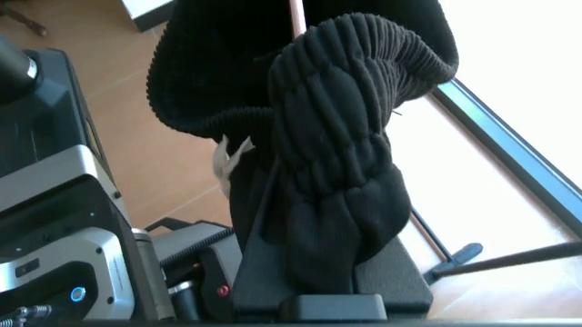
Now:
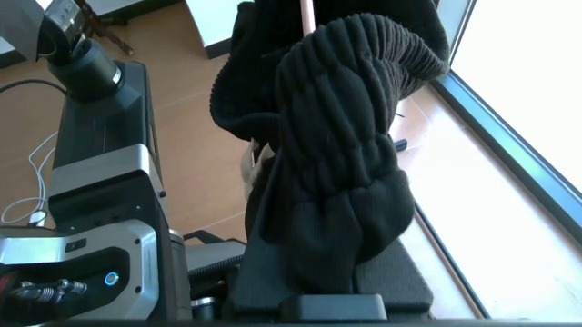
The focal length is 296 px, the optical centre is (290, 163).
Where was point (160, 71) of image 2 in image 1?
[85, 51]
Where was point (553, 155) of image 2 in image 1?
[487, 95]
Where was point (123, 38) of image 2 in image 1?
[29, 15]
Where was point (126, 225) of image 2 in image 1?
[82, 235]
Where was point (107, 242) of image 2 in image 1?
[64, 257]
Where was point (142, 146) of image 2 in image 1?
[82, 147]
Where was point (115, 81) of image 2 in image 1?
[32, 75]
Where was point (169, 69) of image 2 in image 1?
[96, 48]
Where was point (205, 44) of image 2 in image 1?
[132, 15]
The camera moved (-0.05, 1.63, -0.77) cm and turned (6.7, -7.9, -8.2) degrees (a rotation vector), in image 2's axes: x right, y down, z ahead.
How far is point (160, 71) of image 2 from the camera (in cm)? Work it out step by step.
In image 1: (85, 51)
Lens distortion: small
With the camera's turn undone = (85, 51) rotated by (-6.7, 7.9, 8.2) degrees = (160, 74)
Disparity in y = 74 − 71 = 3 px, too small to triangulate
Depth ≈ 185.3 cm
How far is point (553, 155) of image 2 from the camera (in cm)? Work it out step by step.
In image 1: (487, 95)
Lens distortion: small
With the camera's turn undone = (487, 95) rotated by (-6.7, 7.9, 8.2) degrees = (555, 159)
Disparity in y = 159 − 155 = 4 px, too small to triangulate
Depth ≈ 118.6 cm
